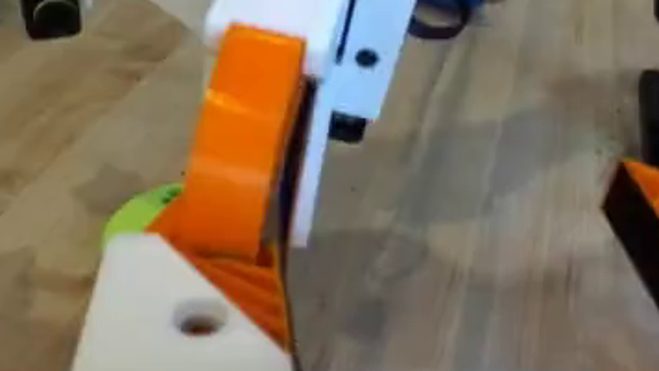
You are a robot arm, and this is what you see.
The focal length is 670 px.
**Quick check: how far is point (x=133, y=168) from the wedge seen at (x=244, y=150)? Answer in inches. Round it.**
13 inches

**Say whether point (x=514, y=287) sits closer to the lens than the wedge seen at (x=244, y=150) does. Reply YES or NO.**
NO

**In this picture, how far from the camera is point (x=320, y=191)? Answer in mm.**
439 millimeters

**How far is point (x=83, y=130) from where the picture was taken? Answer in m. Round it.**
0.48 meters

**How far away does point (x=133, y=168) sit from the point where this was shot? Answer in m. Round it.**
0.45 meters

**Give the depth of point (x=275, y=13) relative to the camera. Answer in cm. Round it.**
16 centimeters

